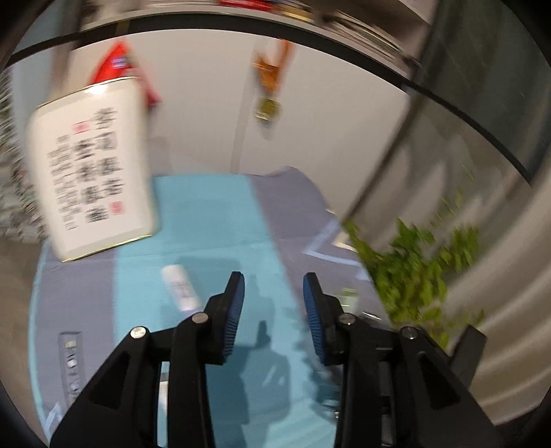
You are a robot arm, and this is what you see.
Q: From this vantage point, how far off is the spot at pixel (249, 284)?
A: Around 11.2 in.
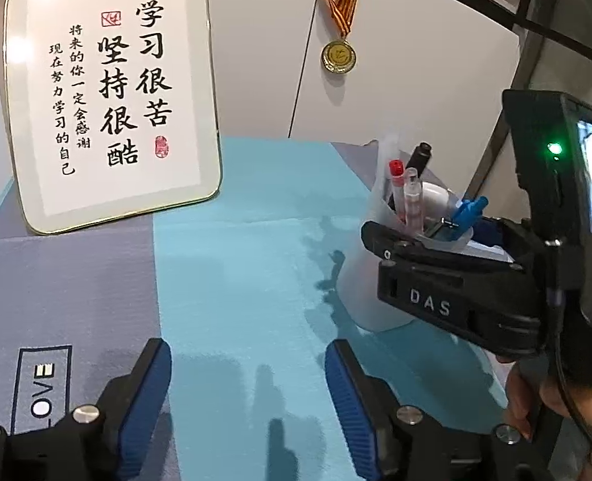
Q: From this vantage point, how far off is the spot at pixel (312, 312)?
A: Around 10.0 in.
